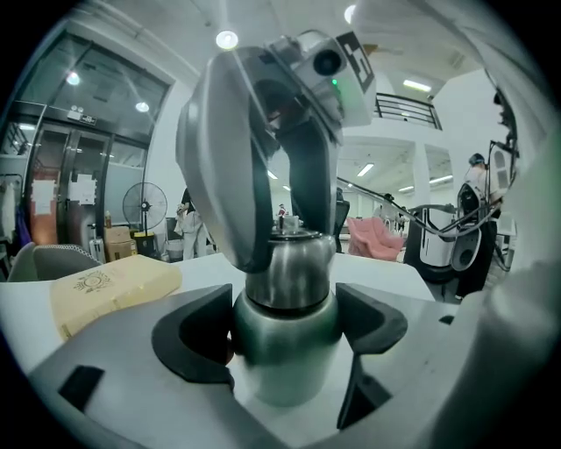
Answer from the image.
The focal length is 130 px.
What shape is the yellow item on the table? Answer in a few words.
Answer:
A flat rectangular block
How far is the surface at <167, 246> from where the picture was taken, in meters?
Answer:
about 1.941m
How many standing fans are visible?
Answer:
There is one standing fan.
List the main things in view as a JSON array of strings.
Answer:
["robot gripper", "metal bottle", "yellow book-like box", "white table", "grey chair", "standing fan", "cardboard boxes", "pink chair", "glass doors", "ceiling lights", "white and black robot"]
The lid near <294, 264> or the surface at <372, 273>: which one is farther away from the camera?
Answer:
the surface at <372, 273>
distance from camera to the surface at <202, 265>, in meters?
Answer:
about 0.329m
